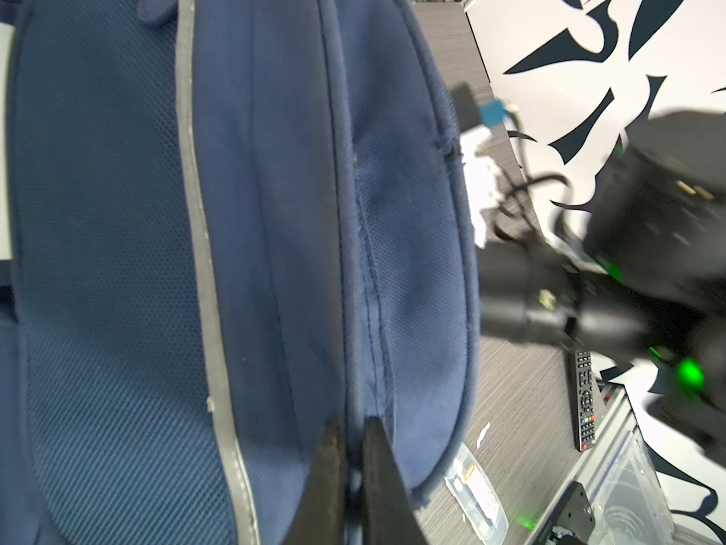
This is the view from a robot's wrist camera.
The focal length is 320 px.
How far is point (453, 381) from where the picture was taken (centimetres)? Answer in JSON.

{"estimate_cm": 12.5}

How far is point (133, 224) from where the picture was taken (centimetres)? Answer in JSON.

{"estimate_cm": 13.3}

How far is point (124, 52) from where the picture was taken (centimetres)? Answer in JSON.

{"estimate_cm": 13.5}

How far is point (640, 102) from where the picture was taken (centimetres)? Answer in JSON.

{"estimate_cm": 46.6}

